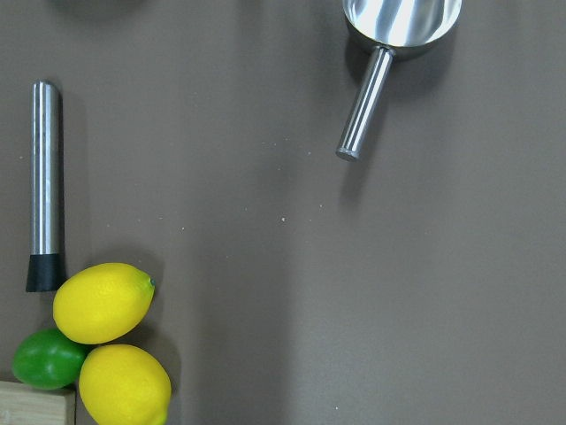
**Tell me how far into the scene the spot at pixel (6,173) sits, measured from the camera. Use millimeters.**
422

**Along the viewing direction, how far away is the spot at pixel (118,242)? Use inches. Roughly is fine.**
16

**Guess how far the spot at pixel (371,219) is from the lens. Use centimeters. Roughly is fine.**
37

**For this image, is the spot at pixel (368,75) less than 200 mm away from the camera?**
nope

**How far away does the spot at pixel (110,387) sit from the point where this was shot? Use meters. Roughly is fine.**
0.33

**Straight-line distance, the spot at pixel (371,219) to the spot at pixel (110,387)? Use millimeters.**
263

